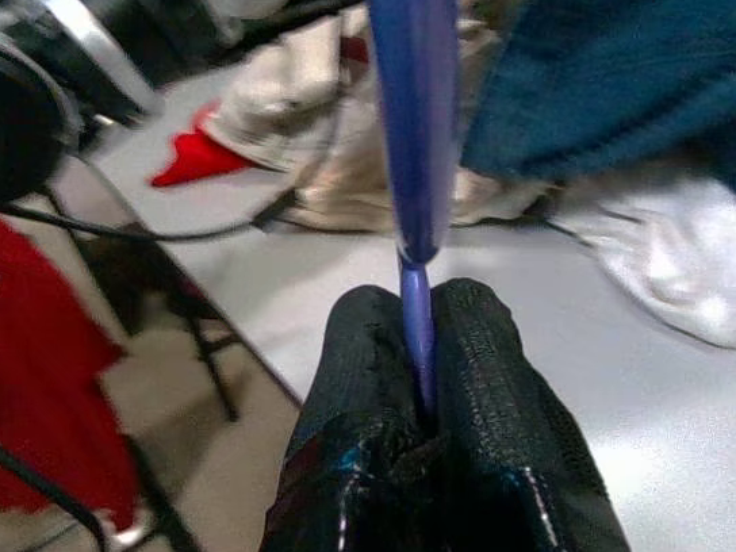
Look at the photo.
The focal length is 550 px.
I need the actual distance from the point at (x=424, y=172) to the point at (x=378, y=229), not the on-screen one. -> I get 12.4 in.
Tell me which of the point at (x=378, y=229) and the point at (x=729, y=206) sits nearer to the lens. -> The point at (x=729, y=206).
For this image, is the point at (x=424, y=172) less than 5 in away from the camera? (Y/N) -> Y
The point at (x=651, y=466) farther than the point at (x=480, y=379) by? -> Close to 6.4 in.
How far from the point at (x=100, y=121) is the point at (x=729, y=206)? -> 13.2 in or so.
